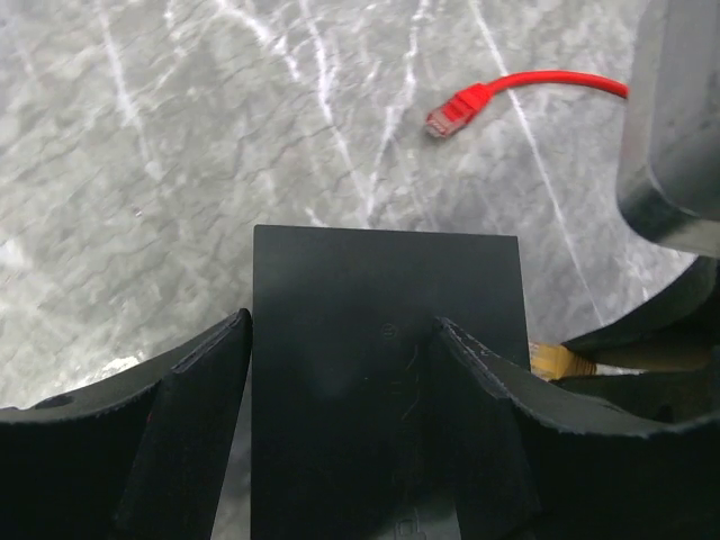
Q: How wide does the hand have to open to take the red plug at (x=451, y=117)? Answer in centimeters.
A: Around 1.4 cm
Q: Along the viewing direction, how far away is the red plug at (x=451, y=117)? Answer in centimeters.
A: Around 20.3 cm
